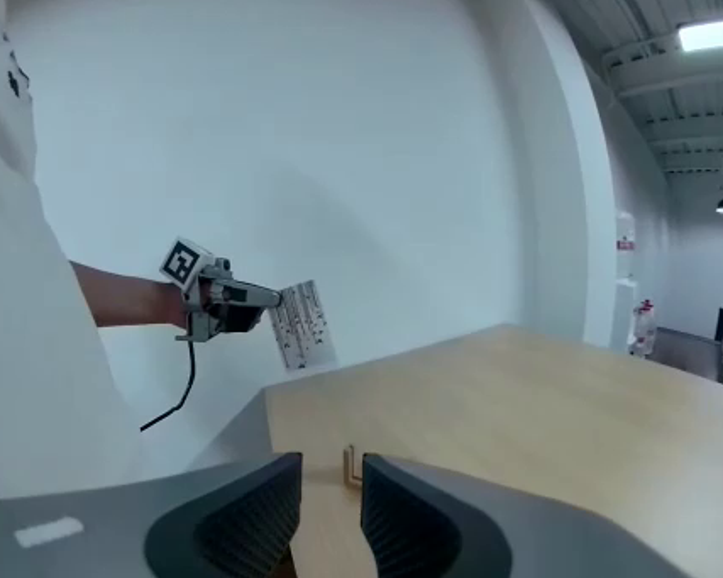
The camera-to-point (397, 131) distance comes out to 80.5 centimetres.
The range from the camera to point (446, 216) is 90.2 centimetres.
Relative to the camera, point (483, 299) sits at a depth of 101.1 centimetres.
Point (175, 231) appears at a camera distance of 55.2 centimetres.
